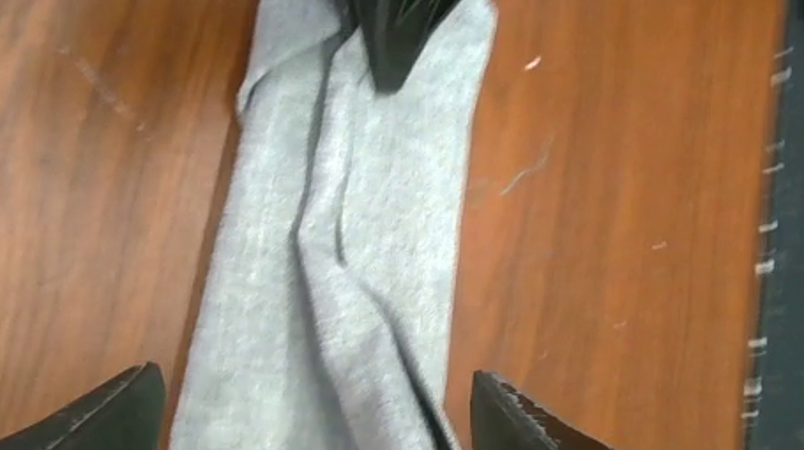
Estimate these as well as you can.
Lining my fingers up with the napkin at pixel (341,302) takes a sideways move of 5mm to the right.
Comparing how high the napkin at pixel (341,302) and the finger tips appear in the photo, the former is higher.
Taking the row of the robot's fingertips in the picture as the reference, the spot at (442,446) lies below it.
